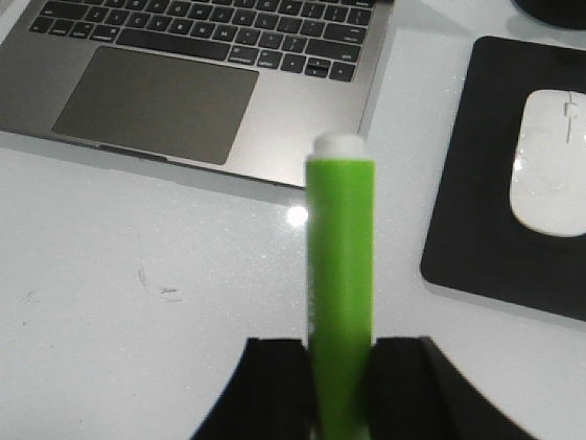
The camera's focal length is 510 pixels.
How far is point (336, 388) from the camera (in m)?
0.11
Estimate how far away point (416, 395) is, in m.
0.10
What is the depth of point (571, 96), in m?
0.35
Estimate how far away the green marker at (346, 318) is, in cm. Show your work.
Physical size ≈ 1.3 cm
Edges: (309, 318), (371, 318)
Apparent size = 371 − 309 = 62 px
Depth = focal length × physical size / apparent size = 510 × 1.3 / 62 = 10.7 cm
